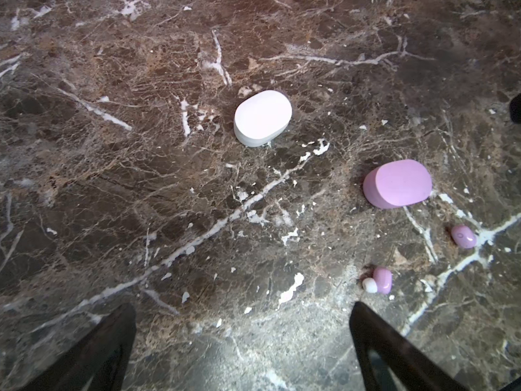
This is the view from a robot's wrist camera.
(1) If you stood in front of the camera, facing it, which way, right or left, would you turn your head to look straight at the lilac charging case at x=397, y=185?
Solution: left
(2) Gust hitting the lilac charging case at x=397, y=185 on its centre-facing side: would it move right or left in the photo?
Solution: right
